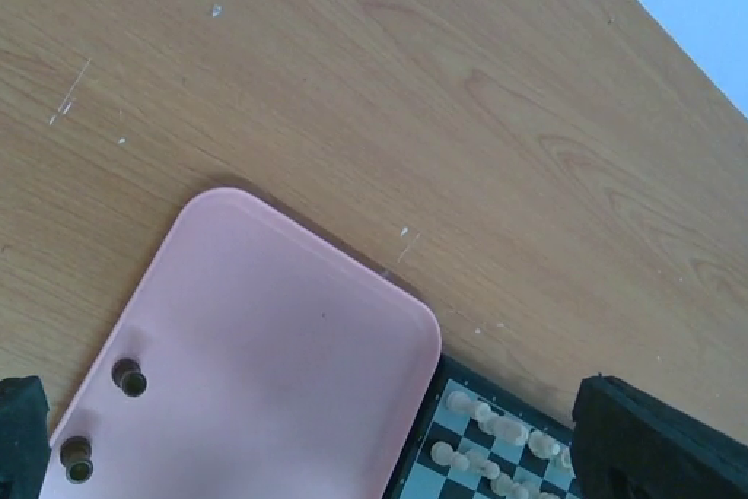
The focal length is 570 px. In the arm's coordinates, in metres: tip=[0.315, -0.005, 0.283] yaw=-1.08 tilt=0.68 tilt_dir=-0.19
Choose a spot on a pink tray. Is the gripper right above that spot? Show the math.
Pink tray: at (287, 364)
Where the gripper would land: (105, 297)
Gap right in the picture ≈ 0.116 m
Gap up in the picture ≈ -0.048 m
Picture right, in the arm's axes = (cos(yaw), sin(yaw)) = (cos(-1.08), sin(-1.08)) = (0.471, -0.882)
Picture up, in the arm's axes = (-sin(yaw), cos(yaw)) = (0.882, 0.471)
Move = gap right × picture right + gap up × picture up = 0.116 × (0.471, -0.882) + (-0.048) × (0.882, 0.471) = (0.012, -0.125) m
Goal = tip + move = (0.315, -0.005) + (0.012, -0.125) = (0.327, -0.130) m
Distance to move = √(0.012² + (-0.125)²) = 0.126 m
Lined up (within 0.02 m)? 0.126 ≥ 0.02, so no
